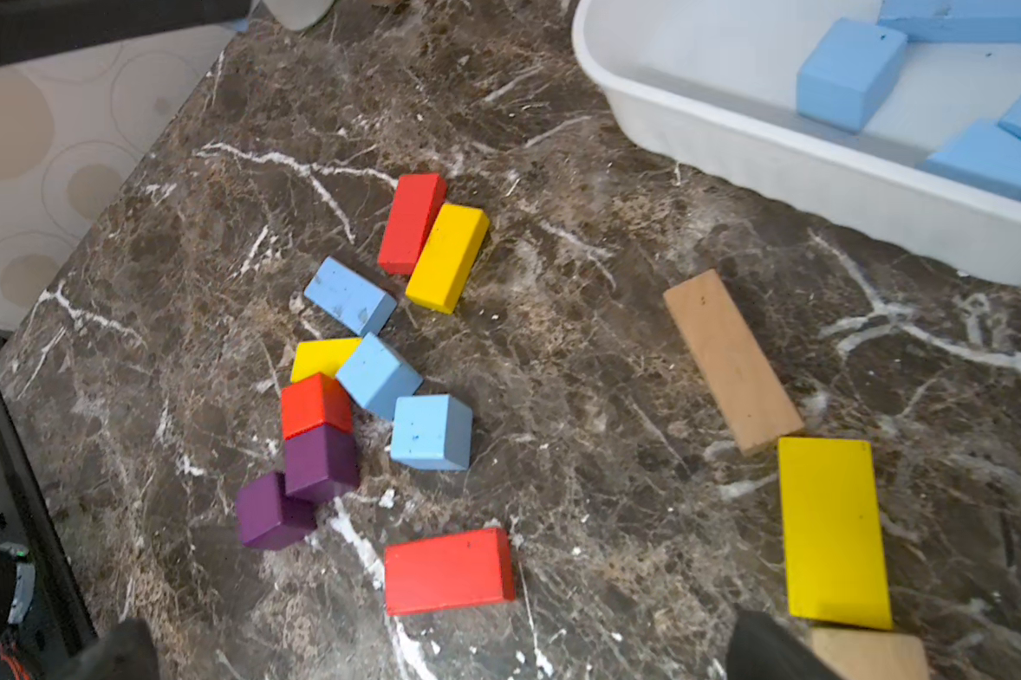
Of the two, the tan wooden bar at [733, 361] and the yellow bar at [832, 527], the one nearest the camera is the yellow bar.
In real life, the tan wooden bar at [733, 361] is about seven centimetres long.
